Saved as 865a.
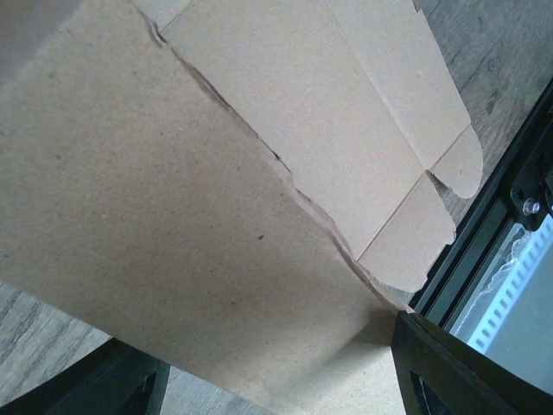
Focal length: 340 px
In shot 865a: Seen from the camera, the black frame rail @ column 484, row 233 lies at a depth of 0.285 m.
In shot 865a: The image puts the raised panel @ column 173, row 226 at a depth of 0.068 m.
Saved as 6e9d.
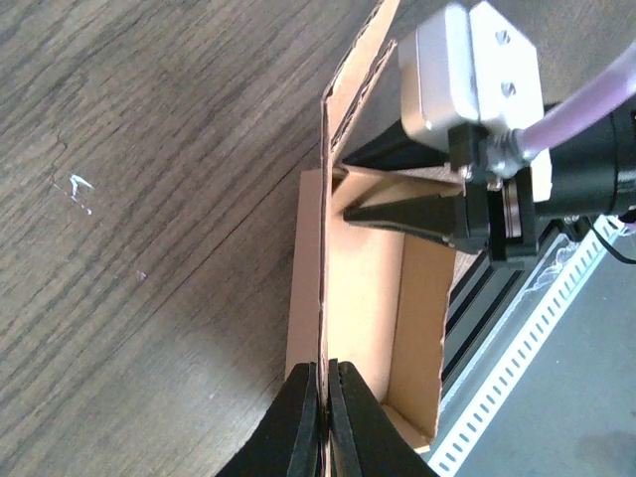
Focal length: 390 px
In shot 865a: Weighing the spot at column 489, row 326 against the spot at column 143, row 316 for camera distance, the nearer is the spot at column 143, row 316.
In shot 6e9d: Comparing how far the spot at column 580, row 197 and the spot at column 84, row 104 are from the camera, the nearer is the spot at column 580, row 197.
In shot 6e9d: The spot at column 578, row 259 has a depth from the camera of 0.404 m.
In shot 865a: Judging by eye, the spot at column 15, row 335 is 0.143 m from the camera.
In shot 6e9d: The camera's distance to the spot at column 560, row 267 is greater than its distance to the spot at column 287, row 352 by 0.116 m.
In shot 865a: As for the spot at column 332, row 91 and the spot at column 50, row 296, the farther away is the spot at column 332, row 91.
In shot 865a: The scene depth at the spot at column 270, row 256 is 0.081 m.
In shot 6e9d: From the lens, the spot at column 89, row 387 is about 0.235 m away.
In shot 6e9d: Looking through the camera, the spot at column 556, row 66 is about 0.361 m away.
